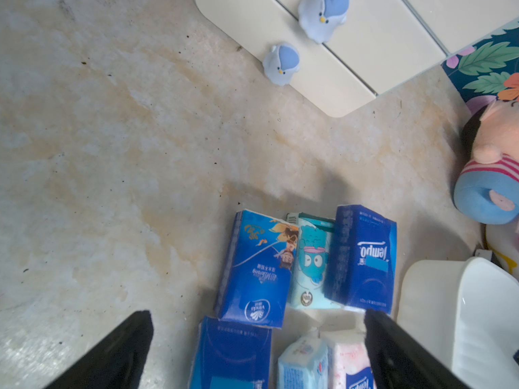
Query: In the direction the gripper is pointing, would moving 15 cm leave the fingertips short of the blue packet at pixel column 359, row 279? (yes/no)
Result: No
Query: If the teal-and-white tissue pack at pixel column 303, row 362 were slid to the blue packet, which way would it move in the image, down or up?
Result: Up
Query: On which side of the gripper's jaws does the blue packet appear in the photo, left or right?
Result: Right
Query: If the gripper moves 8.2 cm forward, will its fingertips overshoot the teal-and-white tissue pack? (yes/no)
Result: Yes
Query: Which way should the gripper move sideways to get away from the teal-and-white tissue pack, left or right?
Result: Left
